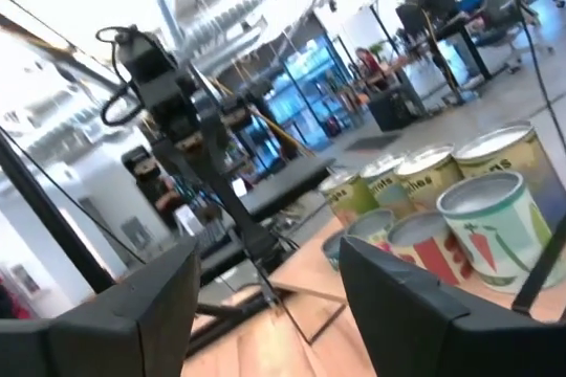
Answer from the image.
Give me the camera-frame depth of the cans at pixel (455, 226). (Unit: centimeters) 29 centimeters.
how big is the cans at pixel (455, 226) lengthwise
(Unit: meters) 0.09 meters.
